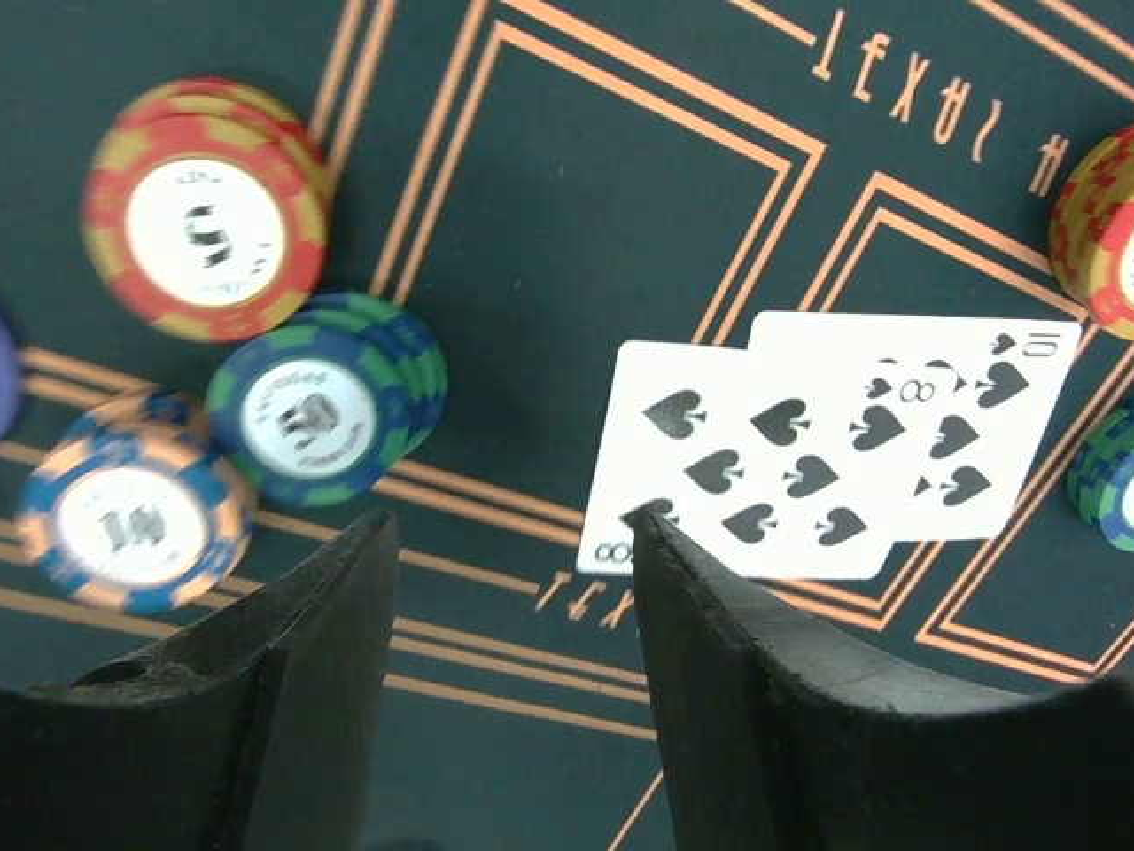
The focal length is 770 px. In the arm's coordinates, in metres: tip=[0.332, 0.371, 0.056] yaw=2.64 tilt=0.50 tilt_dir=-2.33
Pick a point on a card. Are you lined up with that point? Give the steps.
Card: pixel (963, 373)
Where the gripper would land: (489, 492)
Error right in the picture ≈ 0.118 m
Error up in the picture ≈ 0.026 m
Picture right, in the arm's axes = (cos(yaw), sin(yaw)) = (cos(2.64), sin(2.64)) = (-0.877, 0.481)
Picture up, in the arm's axes = (-sin(yaw), cos(yaw)) = (-0.481, -0.877)
Move = error right × picture right + error up × picture up = 0.118 × (-0.877, 0.481) + 0.026 × (-0.481, -0.877) = (-0.116, 0.034) m
New position = tip + move = (0.332, 0.371) + (-0.116, 0.034) = (0.216, 0.405) m
Distance to move = √((-0.116)² + 0.034²) = 0.121 m
Lined up (within 0.02 m)? 0.121 ≥ 0.02, so no
